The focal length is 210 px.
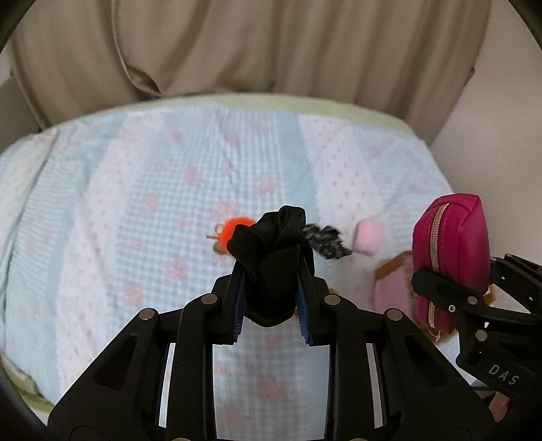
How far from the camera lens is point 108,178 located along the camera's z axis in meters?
0.340

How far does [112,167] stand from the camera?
35.7cm

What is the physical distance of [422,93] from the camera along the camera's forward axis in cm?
58.5

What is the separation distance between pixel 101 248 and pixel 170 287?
15.3 centimetres

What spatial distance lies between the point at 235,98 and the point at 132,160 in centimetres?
32.6

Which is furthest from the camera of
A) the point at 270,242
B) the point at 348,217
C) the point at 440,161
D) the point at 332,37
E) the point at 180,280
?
the point at 440,161

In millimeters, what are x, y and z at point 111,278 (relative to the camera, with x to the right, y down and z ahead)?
(-248, 106, 242)

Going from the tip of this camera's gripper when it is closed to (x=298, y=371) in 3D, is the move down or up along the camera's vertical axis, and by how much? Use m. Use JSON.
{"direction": "down", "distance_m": 0.175}

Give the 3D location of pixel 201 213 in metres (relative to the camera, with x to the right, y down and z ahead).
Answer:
(-0.111, 0.005, 0.323)

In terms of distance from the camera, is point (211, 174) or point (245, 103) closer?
point (211, 174)

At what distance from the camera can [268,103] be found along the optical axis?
0.521 meters

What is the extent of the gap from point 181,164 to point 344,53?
0.625 meters

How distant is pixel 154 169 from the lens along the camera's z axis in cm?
36.1

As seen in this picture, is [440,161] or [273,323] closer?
[273,323]

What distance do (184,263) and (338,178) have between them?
0.314m

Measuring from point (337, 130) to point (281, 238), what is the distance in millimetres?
464

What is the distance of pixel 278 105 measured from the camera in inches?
20.52

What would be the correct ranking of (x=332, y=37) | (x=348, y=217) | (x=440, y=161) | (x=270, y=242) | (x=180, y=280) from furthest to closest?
(x=440, y=161) > (x=332, y=37) > (x=348, y=217) > (x=180, y=280) > (x=270, y=242)

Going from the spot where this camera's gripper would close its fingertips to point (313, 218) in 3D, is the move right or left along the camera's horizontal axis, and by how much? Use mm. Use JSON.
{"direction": "right", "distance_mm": 70}

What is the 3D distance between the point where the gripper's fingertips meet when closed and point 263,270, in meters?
0.032

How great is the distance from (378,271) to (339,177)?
0.194m

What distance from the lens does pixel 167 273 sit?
26.5 cm

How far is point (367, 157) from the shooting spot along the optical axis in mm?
438

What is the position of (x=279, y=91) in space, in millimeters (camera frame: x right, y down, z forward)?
(33, -418, 653)

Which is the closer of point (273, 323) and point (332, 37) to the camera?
point (273, 323)

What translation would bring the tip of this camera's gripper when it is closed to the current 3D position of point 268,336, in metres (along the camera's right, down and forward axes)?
(-0.002, 0.129, 0.106)

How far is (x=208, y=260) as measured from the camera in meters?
0.284
